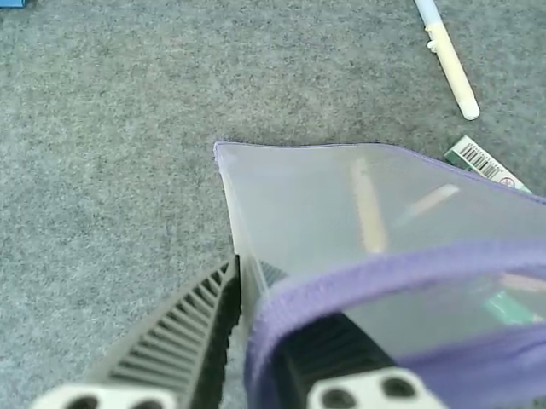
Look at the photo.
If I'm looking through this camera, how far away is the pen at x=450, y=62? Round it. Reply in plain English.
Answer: The pen at x=450, y=62 sits 0.29 metres from the camera.
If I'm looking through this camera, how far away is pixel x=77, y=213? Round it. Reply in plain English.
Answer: Pixel x=77, y=213 sits 0.29 metres from the camera.
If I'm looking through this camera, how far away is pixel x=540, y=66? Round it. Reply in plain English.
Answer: Pixel x=540, y=66 sits 0.30 metres from the camera.
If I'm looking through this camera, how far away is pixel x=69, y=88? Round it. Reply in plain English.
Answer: Pixel x=69, y=88 sits 0.31 metres from the camera.
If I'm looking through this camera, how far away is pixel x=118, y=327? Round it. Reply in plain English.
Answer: Pixel x=118, y=327 sits 0.27 metres from the camera.
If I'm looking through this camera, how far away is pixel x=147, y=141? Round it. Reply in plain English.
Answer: Pixel x=147, y=141 sits 0.30 metres from the camera.
